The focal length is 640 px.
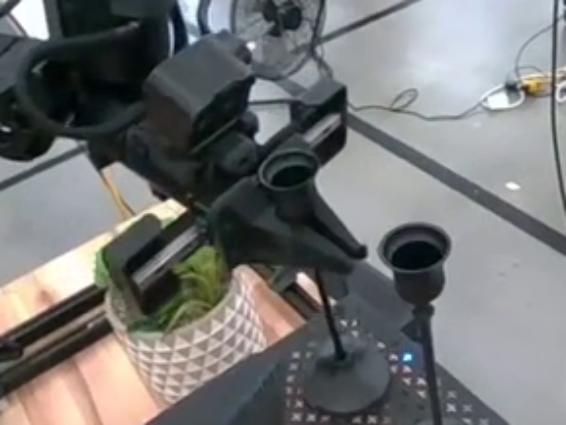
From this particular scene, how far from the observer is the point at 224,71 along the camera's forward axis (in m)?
0.344

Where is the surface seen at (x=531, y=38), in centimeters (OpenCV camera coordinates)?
(117.6, -82.6, 293.3)

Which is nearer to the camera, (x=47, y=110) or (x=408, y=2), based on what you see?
(x=47, y=110)

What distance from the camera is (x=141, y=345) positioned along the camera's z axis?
23.15 inches

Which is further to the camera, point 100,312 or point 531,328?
point 531,328

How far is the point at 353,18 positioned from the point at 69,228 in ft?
6.189

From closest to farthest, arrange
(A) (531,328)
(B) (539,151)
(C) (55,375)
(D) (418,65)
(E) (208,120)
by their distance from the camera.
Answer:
1. (E) (208,120)
2. (C) (55,375)
3. (A) (531,328)
4. (B) (539,151)
5. (D) (418,65)

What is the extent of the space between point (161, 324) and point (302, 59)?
91.51 inches

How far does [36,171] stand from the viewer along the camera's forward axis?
2.784 metres

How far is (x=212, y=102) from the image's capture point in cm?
33.8

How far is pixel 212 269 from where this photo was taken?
598mm

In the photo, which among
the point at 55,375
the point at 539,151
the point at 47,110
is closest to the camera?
the point at 47,110

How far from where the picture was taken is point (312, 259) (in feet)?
1.175

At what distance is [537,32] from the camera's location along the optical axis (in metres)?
2.957

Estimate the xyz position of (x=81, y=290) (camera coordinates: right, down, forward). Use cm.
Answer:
(-24.0, 9.6, 80.6)

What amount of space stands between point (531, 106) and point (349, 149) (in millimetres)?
766

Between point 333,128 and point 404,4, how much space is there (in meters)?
3.301

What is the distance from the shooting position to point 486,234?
2.018 meters

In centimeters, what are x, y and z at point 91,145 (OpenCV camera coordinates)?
(-11.8, -4.1, 42.4)

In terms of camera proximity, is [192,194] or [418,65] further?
[418,65]

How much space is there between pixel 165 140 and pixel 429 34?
3004 mm

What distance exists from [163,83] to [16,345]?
1.754ft

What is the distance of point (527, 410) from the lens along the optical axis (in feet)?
4.924
